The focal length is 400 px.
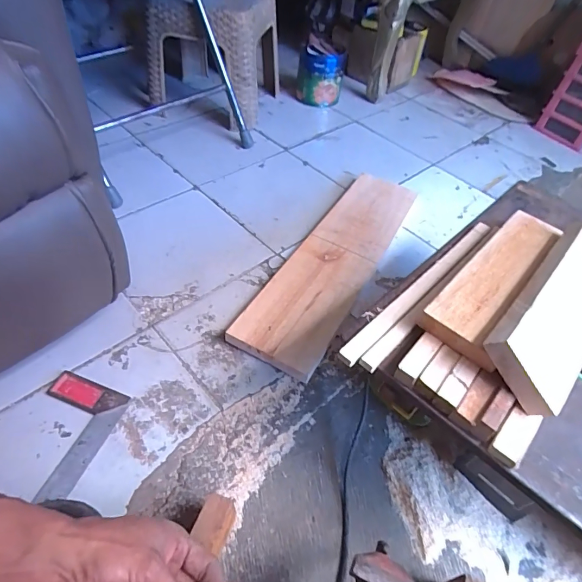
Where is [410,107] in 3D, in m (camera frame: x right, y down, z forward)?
(0.415, -0.638, 1.396)

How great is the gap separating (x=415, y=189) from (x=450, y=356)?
69.9 cm

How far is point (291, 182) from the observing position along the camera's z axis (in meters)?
1.03

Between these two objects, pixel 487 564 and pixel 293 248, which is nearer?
pixel 487 564

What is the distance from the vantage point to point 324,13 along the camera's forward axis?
158.4 centimetres

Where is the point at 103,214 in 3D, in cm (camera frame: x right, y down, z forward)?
(-25.3, -10.4, 54.2)

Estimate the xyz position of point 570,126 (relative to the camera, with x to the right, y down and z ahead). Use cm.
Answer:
(88.8, -52.1, 127.1)

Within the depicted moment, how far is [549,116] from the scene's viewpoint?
1304mm

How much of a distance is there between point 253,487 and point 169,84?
1314mm

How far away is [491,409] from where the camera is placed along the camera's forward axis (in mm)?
376

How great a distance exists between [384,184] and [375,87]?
0.56 meters

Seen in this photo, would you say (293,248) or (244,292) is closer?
(244,292)

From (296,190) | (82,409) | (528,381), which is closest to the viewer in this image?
(528,381)

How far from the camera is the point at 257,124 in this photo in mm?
1195

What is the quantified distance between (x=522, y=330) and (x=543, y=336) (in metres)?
0.03

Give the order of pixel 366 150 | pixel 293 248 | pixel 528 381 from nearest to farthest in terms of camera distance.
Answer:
pixel 528 381 → pixel 293 248 → pixel 366 150

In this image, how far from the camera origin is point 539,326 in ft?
1.28

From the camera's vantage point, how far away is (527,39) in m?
1.45

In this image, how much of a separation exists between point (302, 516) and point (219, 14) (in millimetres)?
1141

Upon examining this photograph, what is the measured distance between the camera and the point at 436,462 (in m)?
0.60

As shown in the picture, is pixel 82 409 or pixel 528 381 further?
pixel 82 409

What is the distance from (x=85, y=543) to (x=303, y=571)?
0.32 meters

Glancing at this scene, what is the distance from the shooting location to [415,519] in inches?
21.42
